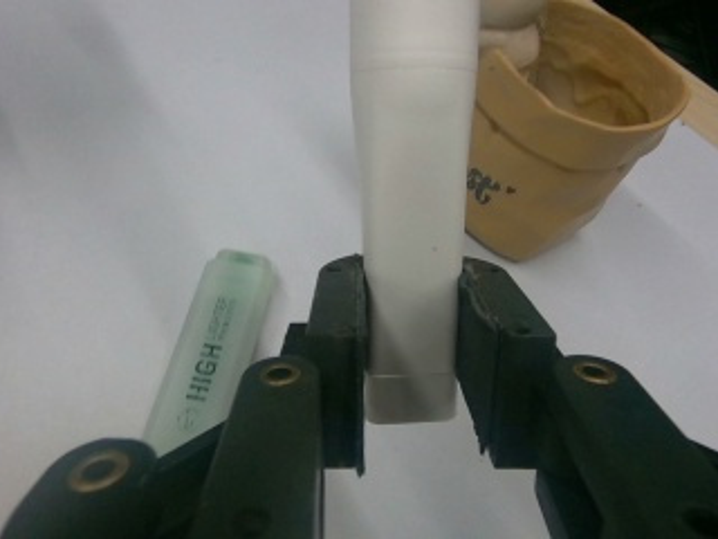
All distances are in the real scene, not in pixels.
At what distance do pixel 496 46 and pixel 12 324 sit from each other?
0.192 m

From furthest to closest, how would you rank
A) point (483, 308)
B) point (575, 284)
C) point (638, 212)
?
point (638, 212) > point (575, 284) > point (483, 308)

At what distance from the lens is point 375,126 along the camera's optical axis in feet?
0.272

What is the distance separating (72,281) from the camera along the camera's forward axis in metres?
0.183

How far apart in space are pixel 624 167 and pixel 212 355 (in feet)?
0.514

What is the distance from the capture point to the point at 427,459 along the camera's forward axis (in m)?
0.162

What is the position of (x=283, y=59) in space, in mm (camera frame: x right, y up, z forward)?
(-42, 118, 275)

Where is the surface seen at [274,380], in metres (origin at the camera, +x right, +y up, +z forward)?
(-0.012, -0.016, 0.071)

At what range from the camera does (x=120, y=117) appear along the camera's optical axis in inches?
9.17

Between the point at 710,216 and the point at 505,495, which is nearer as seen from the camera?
the point at 505,495

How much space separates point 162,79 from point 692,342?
0.279 metres

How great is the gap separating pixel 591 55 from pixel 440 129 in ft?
0.499

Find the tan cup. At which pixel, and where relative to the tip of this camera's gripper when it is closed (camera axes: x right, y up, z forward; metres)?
(553, 147), offset (0.054, 0.047, 0.048)

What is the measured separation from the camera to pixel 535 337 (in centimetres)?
7.3

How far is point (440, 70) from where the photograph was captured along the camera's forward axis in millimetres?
80

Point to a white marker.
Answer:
[409, 189]

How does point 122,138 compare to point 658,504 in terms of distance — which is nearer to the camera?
point 658,504

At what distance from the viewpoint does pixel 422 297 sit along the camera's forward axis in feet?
0.304

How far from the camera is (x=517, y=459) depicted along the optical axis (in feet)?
0.257
